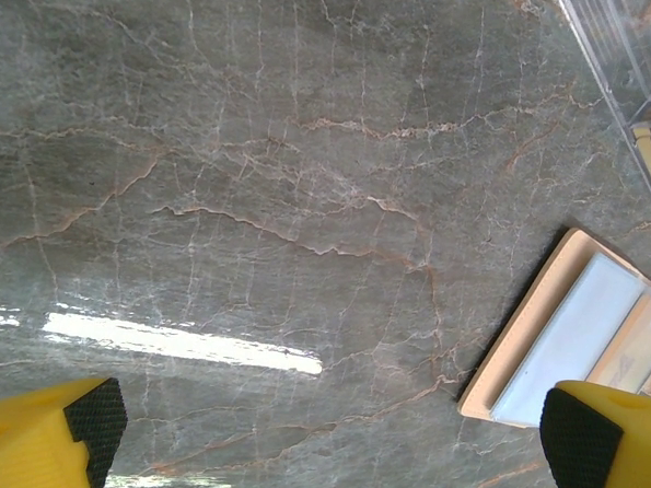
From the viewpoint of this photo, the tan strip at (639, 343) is 25.0 cm away.
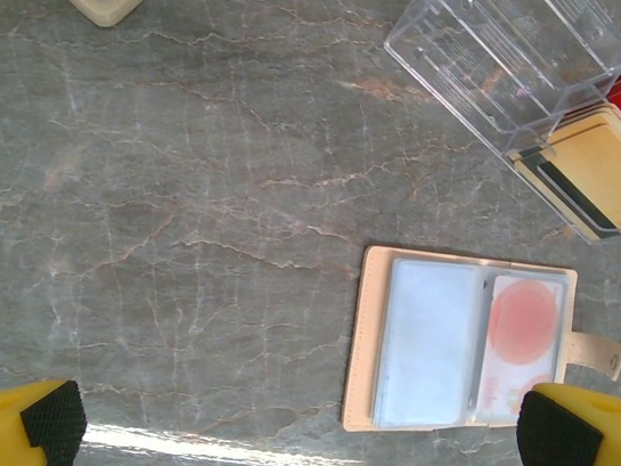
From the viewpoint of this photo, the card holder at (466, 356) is 26.9 cm away.
